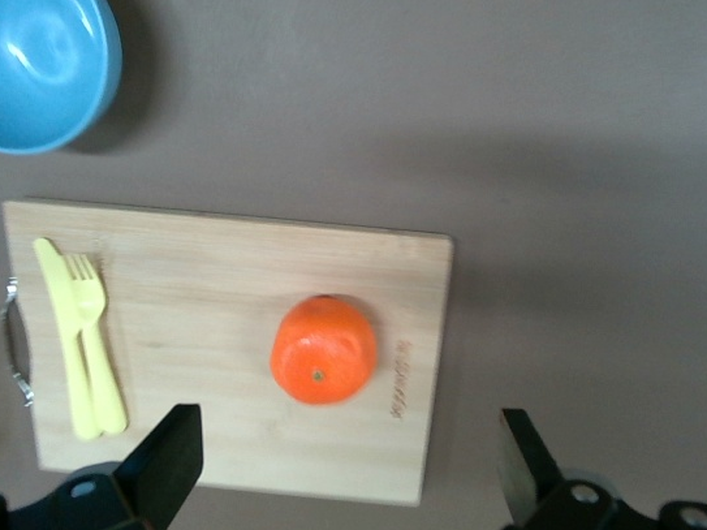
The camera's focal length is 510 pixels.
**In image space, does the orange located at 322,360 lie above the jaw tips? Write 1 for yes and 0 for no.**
1.

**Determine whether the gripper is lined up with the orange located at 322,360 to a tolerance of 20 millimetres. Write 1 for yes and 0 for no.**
0

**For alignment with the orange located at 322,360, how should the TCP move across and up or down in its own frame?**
Move the gripper 1.2 inches to the left and 1.1 inches down.

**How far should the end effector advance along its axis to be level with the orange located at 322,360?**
6.6 inches in the pointing direction.

